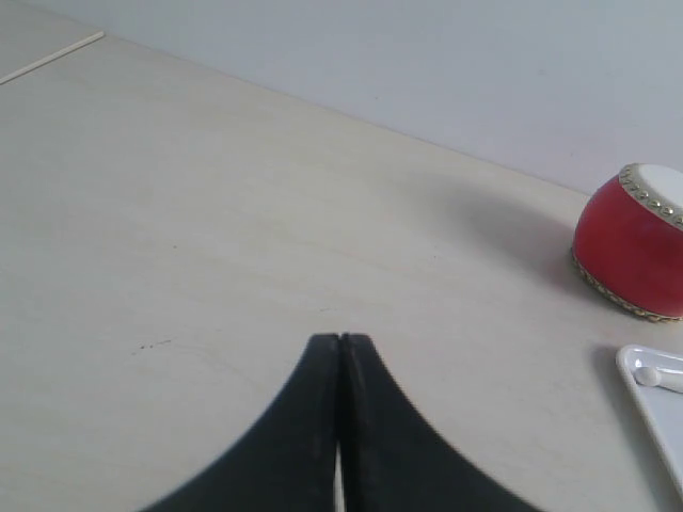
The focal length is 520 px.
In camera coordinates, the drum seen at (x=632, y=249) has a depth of 46 centimetres.
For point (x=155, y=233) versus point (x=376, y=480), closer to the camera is point (x=376, y=480).
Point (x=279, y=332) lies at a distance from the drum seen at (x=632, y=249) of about 32 centimetres.
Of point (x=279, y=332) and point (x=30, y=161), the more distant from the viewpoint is point (x=30, y=161).
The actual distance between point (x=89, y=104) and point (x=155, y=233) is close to 20 centimetres.
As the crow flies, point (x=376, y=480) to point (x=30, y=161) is 44 centimetres.
